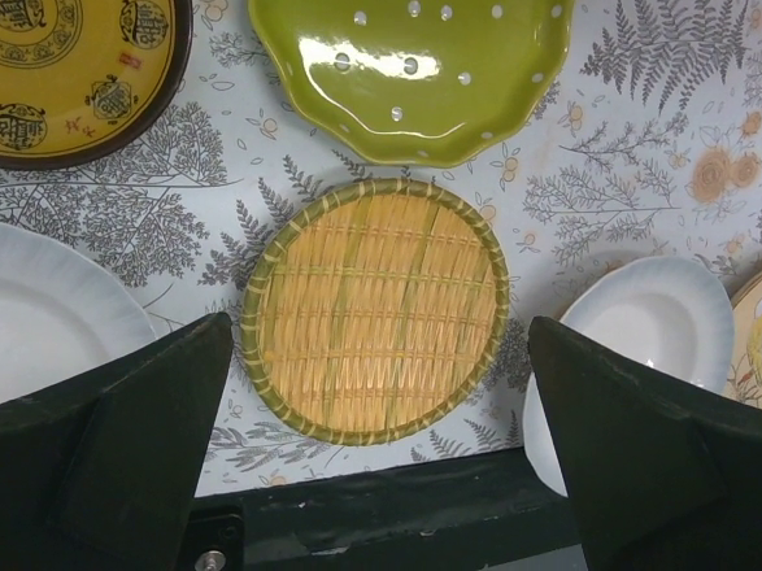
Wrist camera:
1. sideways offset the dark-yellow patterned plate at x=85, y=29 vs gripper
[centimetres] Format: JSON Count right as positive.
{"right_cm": -14.3}
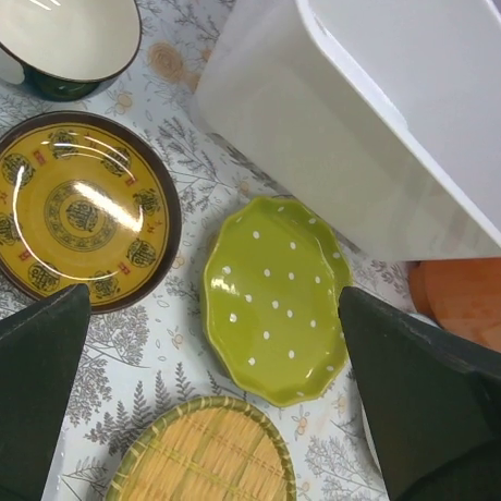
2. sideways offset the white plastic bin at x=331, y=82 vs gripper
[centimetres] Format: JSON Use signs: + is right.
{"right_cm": 7.3}
